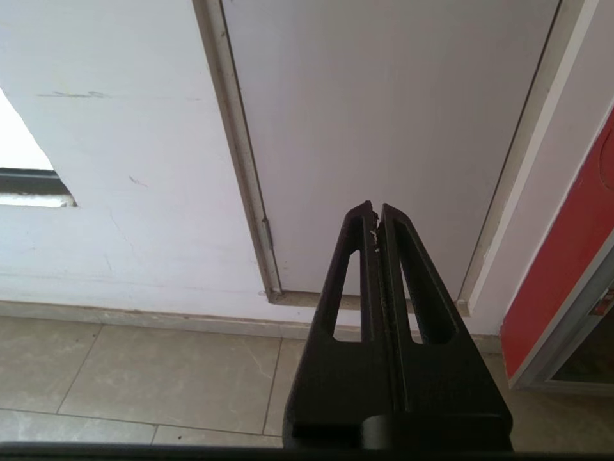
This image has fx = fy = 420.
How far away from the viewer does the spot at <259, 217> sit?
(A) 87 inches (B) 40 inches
(B) 40 inches
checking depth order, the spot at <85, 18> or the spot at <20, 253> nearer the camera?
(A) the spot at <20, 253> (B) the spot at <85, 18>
(B) the spot at <85, 18>
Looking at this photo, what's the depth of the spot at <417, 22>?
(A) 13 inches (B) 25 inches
(B) 25 inches
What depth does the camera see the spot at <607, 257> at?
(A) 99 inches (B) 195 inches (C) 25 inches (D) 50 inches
(C) 25 inches
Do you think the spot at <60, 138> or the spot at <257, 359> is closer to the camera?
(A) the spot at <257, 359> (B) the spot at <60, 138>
(B) the spot at <60, 138>
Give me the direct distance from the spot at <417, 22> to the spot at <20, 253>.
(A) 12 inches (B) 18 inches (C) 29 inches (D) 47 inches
(D) 47 inches
